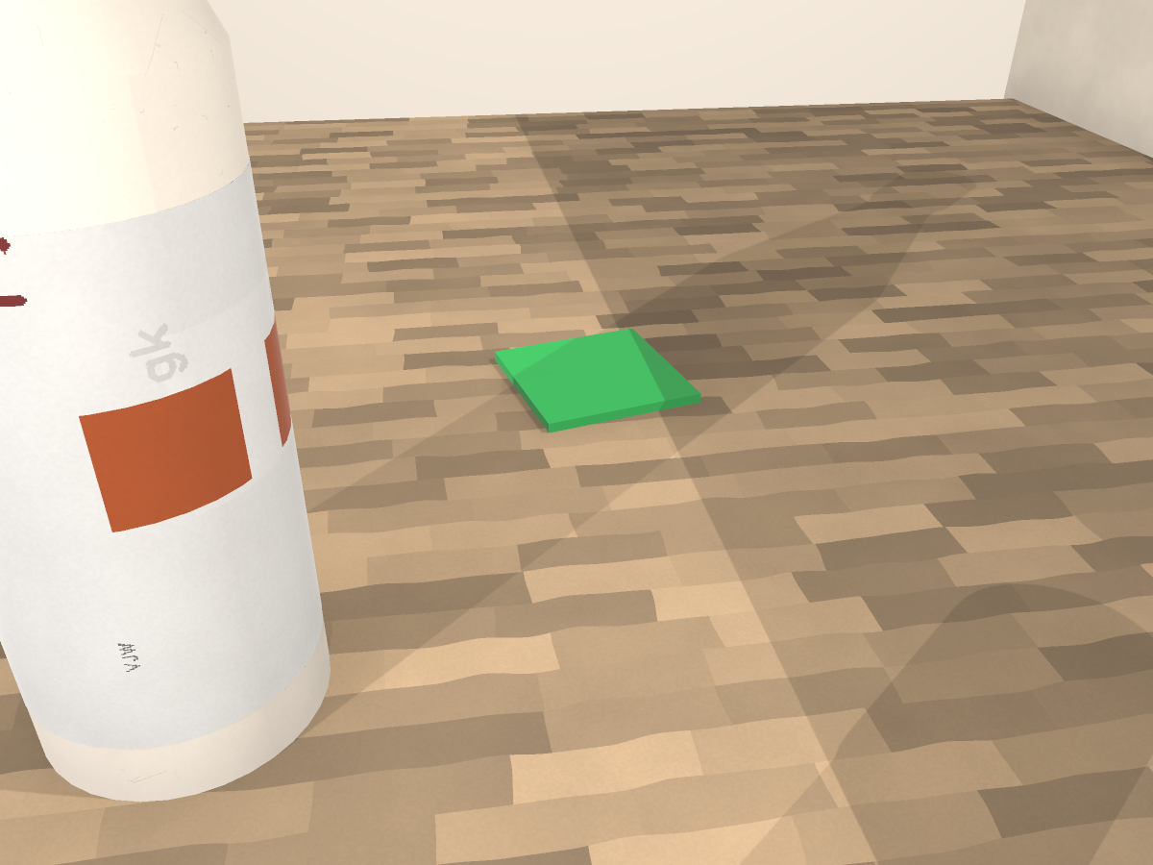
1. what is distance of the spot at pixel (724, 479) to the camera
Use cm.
29.4
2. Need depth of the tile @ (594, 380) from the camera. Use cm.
33.9
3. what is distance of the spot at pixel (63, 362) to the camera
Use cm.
14.6
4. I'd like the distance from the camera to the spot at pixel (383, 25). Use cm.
218.8
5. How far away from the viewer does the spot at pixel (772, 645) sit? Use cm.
23.4
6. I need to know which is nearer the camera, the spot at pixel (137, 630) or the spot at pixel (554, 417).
spot at pixel (137, 630)
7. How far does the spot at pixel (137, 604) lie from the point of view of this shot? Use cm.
17.0
